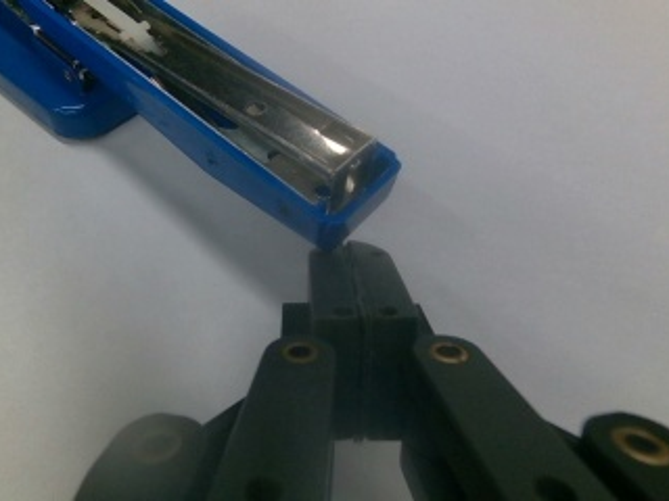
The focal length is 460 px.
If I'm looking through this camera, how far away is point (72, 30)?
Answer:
0.111 meters
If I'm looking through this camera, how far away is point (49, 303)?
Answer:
0.105 meters
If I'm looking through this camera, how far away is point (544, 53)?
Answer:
0.185 meters
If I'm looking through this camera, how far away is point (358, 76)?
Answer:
0.162 meters
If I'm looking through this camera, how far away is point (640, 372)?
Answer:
0.121 meters
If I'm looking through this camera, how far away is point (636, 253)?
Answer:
0.141 meters
